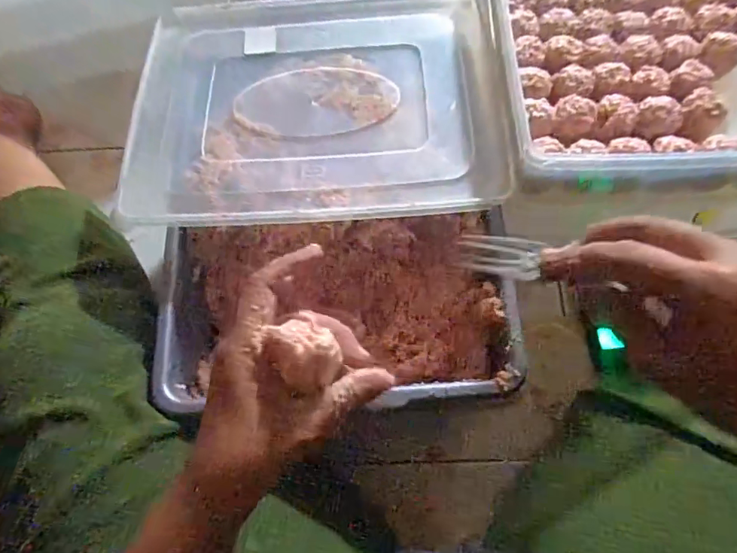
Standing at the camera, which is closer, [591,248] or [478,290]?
[591,248]

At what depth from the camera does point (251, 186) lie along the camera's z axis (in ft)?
1.501

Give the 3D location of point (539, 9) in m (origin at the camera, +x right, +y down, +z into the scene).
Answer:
(0.165, -0.258, 0.486)

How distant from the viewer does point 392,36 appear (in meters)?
0.524

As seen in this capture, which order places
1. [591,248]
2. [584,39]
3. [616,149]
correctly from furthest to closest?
[584,39]
[616,149]
[591,248]

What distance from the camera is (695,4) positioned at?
18.84 inches

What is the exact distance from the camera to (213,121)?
49.1 cm

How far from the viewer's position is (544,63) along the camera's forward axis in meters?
0.466

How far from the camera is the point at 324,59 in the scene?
517 mm

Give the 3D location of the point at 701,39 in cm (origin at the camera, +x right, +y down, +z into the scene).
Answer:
(30.4, -21.6, 46.1)

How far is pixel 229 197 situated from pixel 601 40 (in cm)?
37.6

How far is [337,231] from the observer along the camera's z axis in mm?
449

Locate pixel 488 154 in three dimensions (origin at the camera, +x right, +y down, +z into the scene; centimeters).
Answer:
(10.8, -10.9, 45.0)

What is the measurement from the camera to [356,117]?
0.487 m

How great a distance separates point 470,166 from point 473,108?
69 millimetres

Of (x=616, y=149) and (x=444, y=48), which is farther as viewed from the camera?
(x=444, y=48)

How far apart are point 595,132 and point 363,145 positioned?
0.207 metres

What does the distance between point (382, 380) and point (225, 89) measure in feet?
1.227

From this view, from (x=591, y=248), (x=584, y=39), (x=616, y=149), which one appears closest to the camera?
(x=591, y=248)

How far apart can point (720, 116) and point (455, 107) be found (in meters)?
0.224

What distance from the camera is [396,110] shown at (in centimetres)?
48.6

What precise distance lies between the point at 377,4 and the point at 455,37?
9.6 cm

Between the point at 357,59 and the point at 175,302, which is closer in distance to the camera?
the point at 175,302
